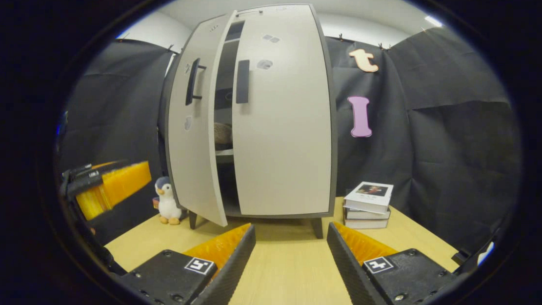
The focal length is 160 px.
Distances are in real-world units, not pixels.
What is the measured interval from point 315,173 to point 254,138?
7.51 inches

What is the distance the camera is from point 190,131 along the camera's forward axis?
32.1cm

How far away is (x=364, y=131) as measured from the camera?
2.774 ft

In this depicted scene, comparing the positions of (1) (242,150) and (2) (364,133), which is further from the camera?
(2) (364,133)

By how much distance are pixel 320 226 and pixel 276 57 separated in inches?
23.78

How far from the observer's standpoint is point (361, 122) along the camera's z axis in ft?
2.768

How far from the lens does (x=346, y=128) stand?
0.864 metres

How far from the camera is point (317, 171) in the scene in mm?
396

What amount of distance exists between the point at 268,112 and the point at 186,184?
30.3cm

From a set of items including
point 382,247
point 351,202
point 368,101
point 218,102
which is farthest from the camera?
point 368,101

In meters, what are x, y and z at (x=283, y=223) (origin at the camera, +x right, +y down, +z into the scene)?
(0.043, 0.304, 0.538)

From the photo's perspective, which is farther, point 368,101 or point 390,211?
point 368,101

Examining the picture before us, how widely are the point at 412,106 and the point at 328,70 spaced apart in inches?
34.20

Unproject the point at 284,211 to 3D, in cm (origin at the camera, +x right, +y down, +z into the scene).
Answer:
(3.4, 18.6, 40.5)

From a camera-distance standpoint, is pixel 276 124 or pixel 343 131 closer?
pixel 276 124

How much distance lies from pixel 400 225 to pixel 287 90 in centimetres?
69.9

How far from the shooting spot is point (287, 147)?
39.4cm

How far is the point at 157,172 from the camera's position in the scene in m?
0.738

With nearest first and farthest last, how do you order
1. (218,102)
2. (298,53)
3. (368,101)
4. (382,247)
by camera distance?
(382,247)
(298,53)
(218,102)
(368,101)

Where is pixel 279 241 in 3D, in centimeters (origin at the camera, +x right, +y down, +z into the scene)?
(1.9, 32.2, 42.3)

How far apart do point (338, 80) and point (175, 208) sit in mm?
1205

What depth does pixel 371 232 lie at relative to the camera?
1.367ft

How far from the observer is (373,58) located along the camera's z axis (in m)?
0.806
